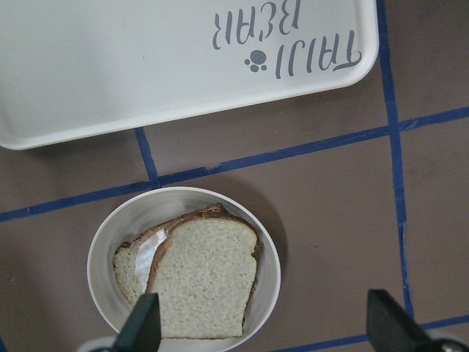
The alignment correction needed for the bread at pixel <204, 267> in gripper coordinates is 44 mm left and 53 mm down.
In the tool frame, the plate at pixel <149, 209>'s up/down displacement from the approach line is 2 mm up.
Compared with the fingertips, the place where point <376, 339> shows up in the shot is lower.
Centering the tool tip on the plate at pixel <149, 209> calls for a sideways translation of 102 mm left.
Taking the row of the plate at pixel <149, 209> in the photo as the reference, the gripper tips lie below it.
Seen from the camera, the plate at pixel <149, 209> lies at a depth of 350 mm.
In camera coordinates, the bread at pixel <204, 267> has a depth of 341 mm.
